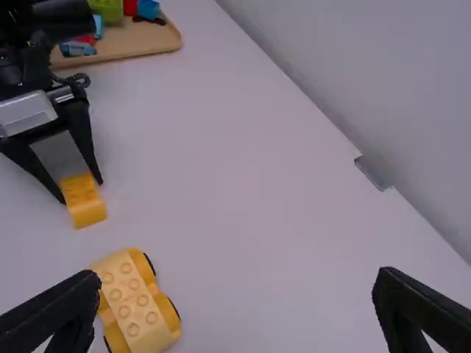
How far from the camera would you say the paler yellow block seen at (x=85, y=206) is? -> 0.292 metres
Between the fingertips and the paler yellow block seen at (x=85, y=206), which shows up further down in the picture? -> The fingertips
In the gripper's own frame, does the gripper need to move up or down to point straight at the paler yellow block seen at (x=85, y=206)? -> Down
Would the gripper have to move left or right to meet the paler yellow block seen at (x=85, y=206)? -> Left
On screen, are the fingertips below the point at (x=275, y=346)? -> No
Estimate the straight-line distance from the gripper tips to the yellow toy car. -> 0.178 metres
